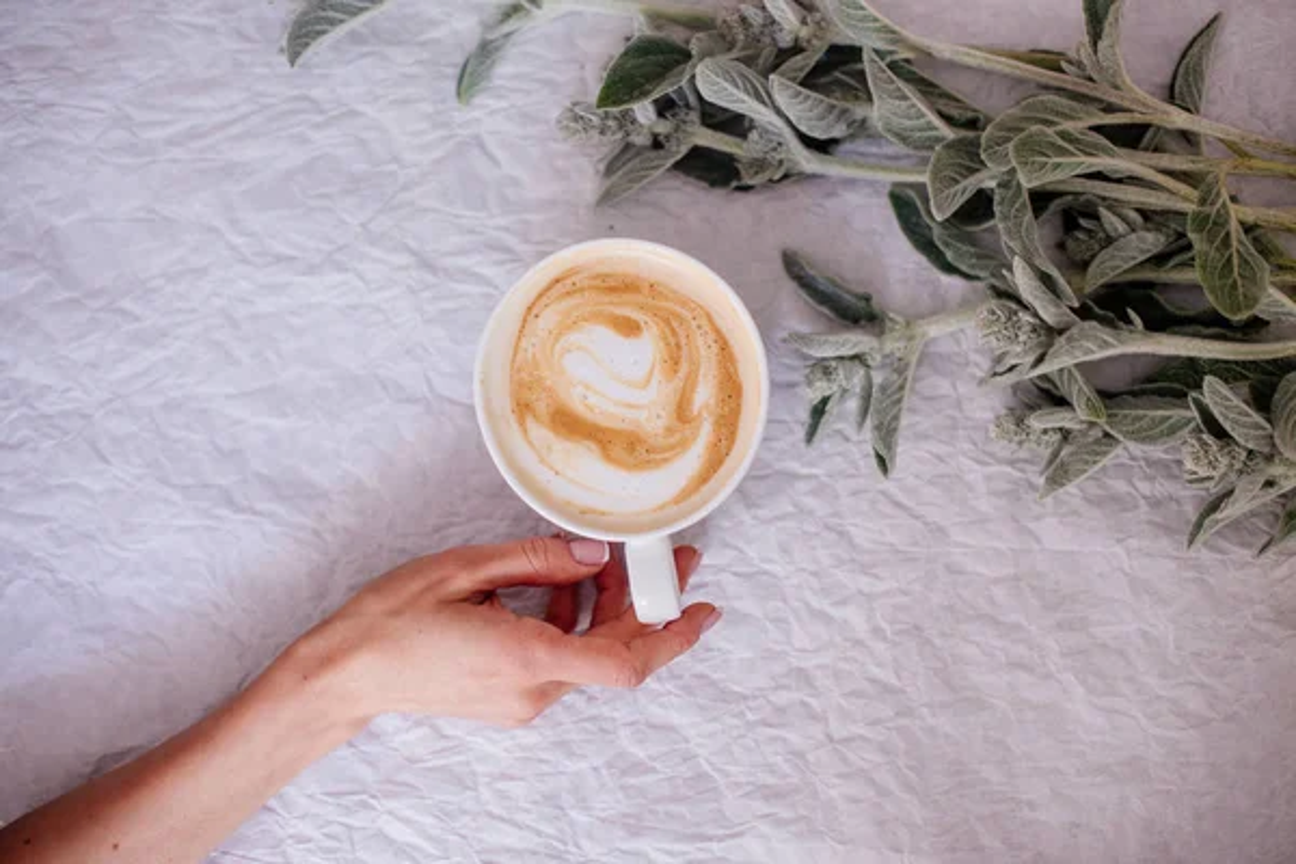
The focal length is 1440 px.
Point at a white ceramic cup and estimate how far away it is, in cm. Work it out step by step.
Location: (651, 536)
Edge pixels: (586, 243), (672, 618)
Size in the image = sqrt((672 - 586)^2 + (618 - 243)^2) = 385 px
True size: about 12.2 cm
Depth = focal length * true size / size in the image = 1440 * 12.2 / 385 = 45.6 cm
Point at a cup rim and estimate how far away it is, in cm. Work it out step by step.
Location: (541, 504)
Edge pixels: (497, 303), (739, 482)
Size in the image = sqrt((739 - 497)^2 + (482 - 303)^2) = 301 px
True size: about 9.5 cm
Depth = focal length * true size / size in the image = 1440 * 9.5 / 301 = 45.4 cm
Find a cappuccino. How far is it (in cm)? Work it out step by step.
Location: (623, 387)
Edge pixels: (599, 245), (644, 532)
Size in the image = sqrt((644 - 599)^2 + (532 - 245)^2) = 291 px
True size: about 9.3 cm
Depth = focal length * true size / size in the image = 1440 * 9.3 / 291 = 46.0 cm
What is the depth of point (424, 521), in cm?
50.2
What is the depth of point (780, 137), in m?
0.470
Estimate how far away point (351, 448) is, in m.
0.502
